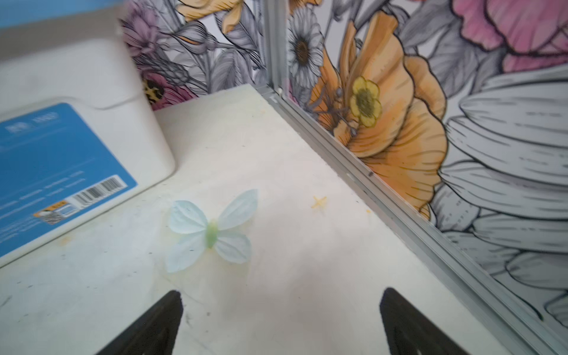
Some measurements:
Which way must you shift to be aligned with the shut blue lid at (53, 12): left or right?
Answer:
Pretty sure it's left.
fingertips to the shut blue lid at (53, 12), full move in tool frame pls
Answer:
Move 5.2 inches left, 4.7 inches up and 3.2 inches forward.
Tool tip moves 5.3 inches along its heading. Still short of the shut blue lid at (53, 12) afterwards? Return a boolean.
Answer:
False
